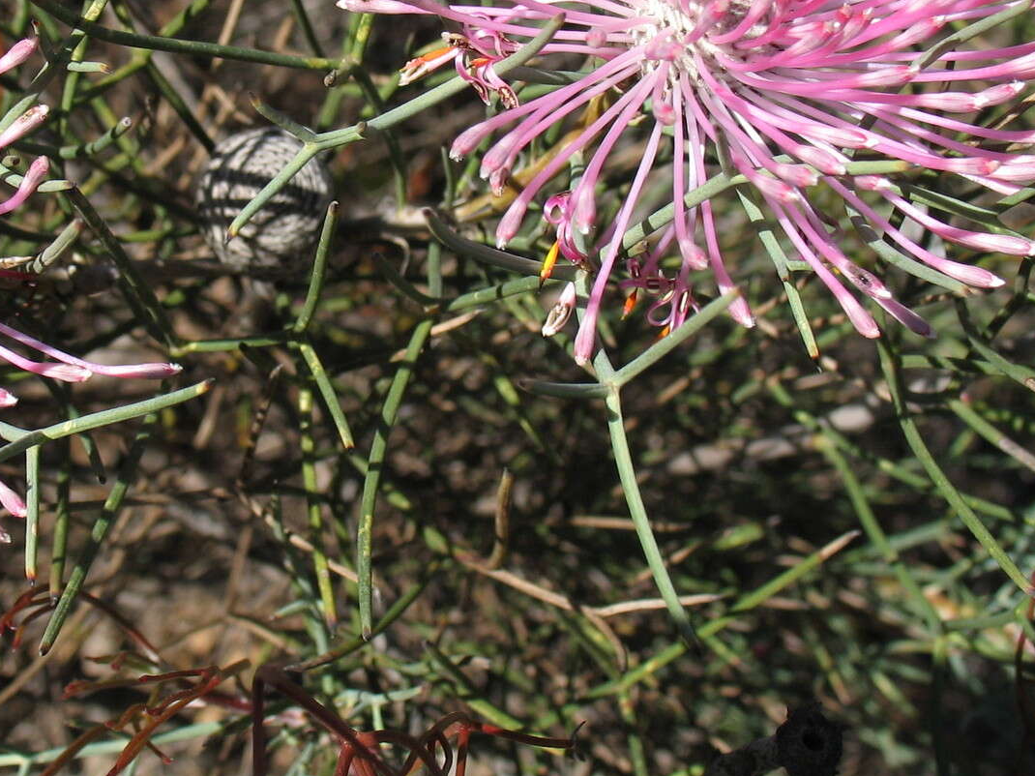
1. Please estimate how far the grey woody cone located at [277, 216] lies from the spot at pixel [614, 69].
~3.3 cm.
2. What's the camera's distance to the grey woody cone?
~11.8 cm.
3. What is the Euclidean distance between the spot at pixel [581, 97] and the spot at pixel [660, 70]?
~0.6 cm.
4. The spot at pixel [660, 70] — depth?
~10.0 cm.
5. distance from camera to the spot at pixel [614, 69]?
~9.9 cm.
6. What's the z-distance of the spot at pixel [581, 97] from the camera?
~10.2 cm.
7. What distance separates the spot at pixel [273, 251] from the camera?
~11.9 cm.
